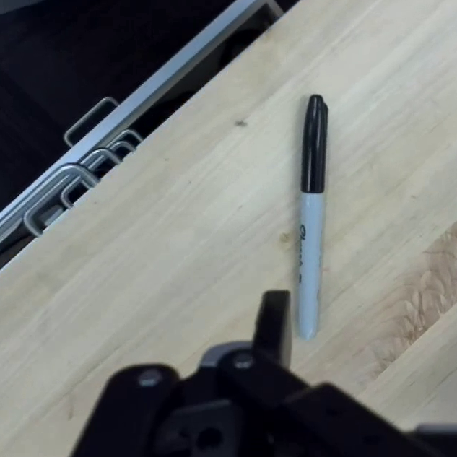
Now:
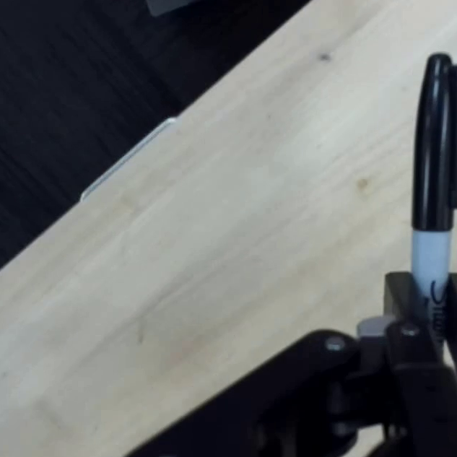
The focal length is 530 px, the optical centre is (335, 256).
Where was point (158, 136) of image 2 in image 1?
[73, 207]
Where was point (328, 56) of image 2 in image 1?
[243, 122]
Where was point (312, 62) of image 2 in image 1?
[229, 128]
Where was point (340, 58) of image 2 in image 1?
[255, 123]
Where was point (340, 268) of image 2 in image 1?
hidden
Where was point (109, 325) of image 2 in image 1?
[33, 404]
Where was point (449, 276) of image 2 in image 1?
moved
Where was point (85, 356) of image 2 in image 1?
[9, 438]
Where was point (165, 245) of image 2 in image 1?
[90, 316]
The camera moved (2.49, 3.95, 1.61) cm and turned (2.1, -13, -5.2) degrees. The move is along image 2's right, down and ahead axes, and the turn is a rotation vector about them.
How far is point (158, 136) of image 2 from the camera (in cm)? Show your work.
Match in image 1: (73, 207)
Lens distortion: small
With the camera's turn undone = (73, 207) rotated by (-2.1, 13, 5.2) degrees = (214, 213)
Shift in y = 213 − 136 = 77 px
Pixels from centre = 213 − 256 = -43 px
Depth = (focal length × move down − pixels from centre × move ahead) ÷ shift = (530 × 3.95 − (-43) × 1.61) ÷ 77 = (2093.5 − (-69.23)) ÷ 77 = 2162.73 ÷ 77 = 28.1 cm
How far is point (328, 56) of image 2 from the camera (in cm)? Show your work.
Match in image 1: (243, 122)
Lens distortion: small
With the camera's turn undone = (243, 122) rotated by (-2.1, 13, 5.2) degrees = (376, 142)
Shift in y = 142 − 56 = 86 px
Pixels from centre = 142 − 256 = -114 px
Depth = (focal length × move down − pixels from centre × move ahead) ÷ shift = (530 × 3.95 − (-114) × 1.61) ÷ 86 = (2093.5 − (-183.54)) ÷ 86 = 2277.04 ÷ 86 = 26.5 cm
